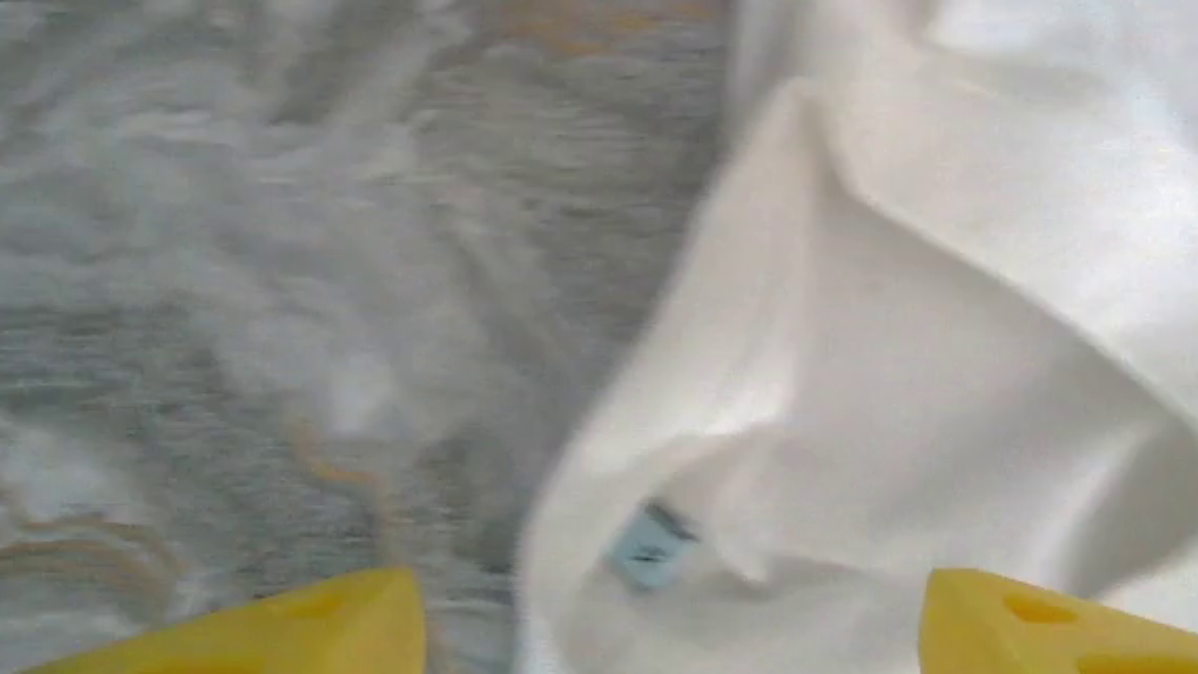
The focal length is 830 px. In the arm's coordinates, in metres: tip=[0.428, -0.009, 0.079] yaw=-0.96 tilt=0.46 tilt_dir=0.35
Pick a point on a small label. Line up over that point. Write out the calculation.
Small label: pixel (653, 546)
Spot straight below the gripper: (630, 499)
Offset right in the picture ≈ 0.005 m
Offset up in the picture ≈ -0.011 m
Picture right, in the arm's axes = (cos(yaw), sin(yaw)) = (cos(-0.96), sin(-0.96)) = (0.574, -0.819)
Picture up, in the arm's axes = (-sin(yaw), cos(yaw)) = (0.819, 0.574)
Move = offset right × picture right + offset up × picture up = 0.005 × (0.574, -0.819) + (-0.011) × (0.819, 0.574) = (-0.006, -0.010) m
Goal = tip + move = (0.428, -0.009) + (-0.006, -0.010) = (0.422, -0.019) m
Distance to move = √((-0.006)² + (-0.010)²) = 0.012 m
Lined up before the move (within 0.02 m)? 0.012 < 0.02, so yes
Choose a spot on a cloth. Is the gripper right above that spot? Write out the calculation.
Cloth: pixel (967, 220)
Spot straight below the gripper: (630, 499)
Offset right in the picture ≈ 0.058 m
Offset up in the picture ≈ 0.050 m
Picture right, in the arm's axes = (cos(yaw), sin(yaw)) = (cos(-0.96), sin(-0.96)) = (0.574, -0.819)
Picture up, in the arm's axes = (-sin(yaw), cos(yaw)) = (0.819, 0.574)
Move = offset right × picture right + offset up × picture up = 0.058 × (0.574, -0.819) + 0.050 × (0.819, 0.574) = (0.074, -0.019) m
Goal = tip + move = (0.428, -0.009) + (0.074, -0.019) = (0.502, -0.028) m
Distance to move = √(0.074² + (-0.019)²) = 0.076 m
Lined up (within 0.02 m)? 0.076 ≥ 0.02, so no
